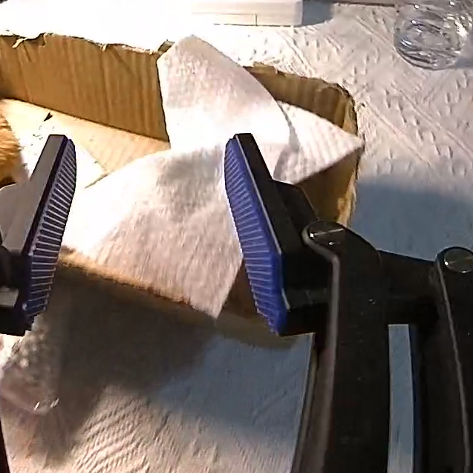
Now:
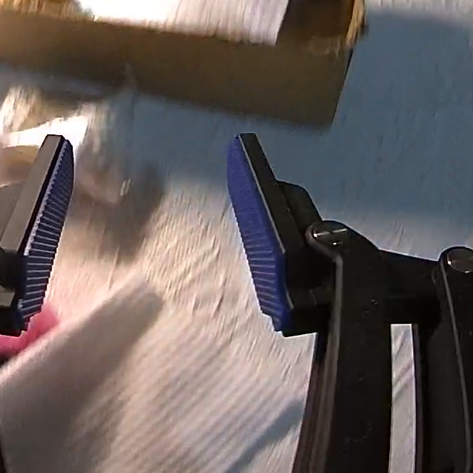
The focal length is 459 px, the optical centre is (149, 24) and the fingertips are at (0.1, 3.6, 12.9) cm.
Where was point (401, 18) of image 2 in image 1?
[399, 193]
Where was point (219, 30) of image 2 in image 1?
[156, 286]
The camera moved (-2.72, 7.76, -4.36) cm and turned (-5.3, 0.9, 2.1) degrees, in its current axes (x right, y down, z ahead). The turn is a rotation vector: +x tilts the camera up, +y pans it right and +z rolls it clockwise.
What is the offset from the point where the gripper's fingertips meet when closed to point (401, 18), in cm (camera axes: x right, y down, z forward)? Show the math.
Match in image 1: (399, 193)
Lens distortion: too large to triangulate
Depth ≈ 28.2 cm
Right of the camera ≈ 17.4 cm
Down from the camera ≈ -0.4 cm
From the fingertips = (right, down, depth) - fingertips = (17.4, -0.4, 28.2) - (0.1, 3.6, 12.9) = (17.3, -4.0, 15.3) cm
Between the fingers? no
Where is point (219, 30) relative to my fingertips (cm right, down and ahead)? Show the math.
Match in image 1: (156, 286)
Lens distortion: too large to triangulate
Depth ≈ 19.7 cm
Right of the camera = (x - centre x) * depth / focal length = (219 - 149) * 19.7 / 459 = 3.0 cm
Down from the camera = (y - centre y) * depth / focal length = (30 - 24) * 19.7 / 459 = 0.3 cm
From the fingertips = (right, down, depth) - fingertips = (3.0, 0.3, 19.7) - (0.1, 3.6, 12.9) = (2.9, -3.3, 6.8) cm
Between the fingers? no
